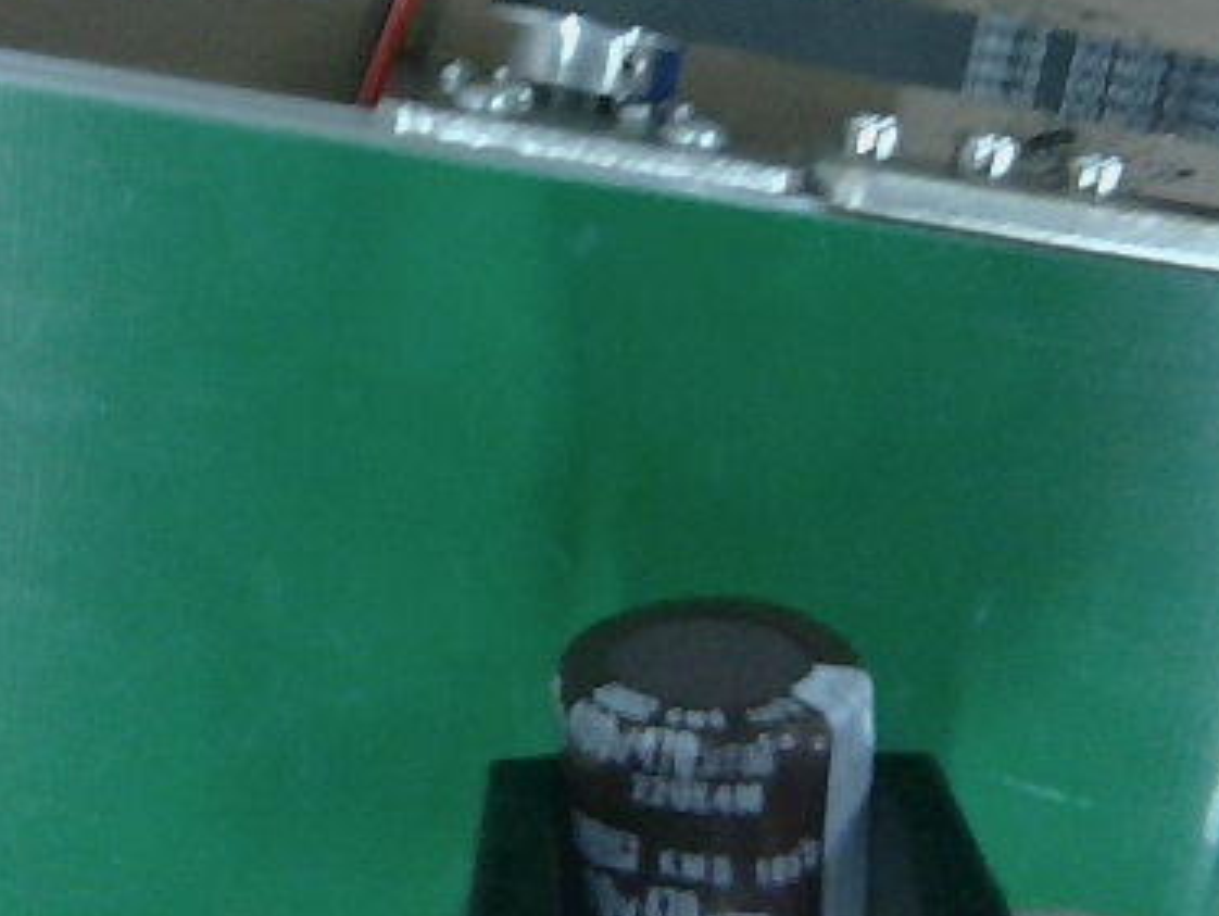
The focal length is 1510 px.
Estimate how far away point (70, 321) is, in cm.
16.5
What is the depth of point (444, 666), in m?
0.18
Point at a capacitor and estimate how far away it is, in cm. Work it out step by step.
Position in the image: (715, 715)
Opposite edges: (568, 836), (862, 836)
Apparent span = 862 - 568 = 294 px
Real span ≈ 2.7 cm
Distance from the camera = focal length · real span / apparent span = 1510 · 2.7 / 294 = 13.9 cm
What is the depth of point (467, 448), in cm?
17.4
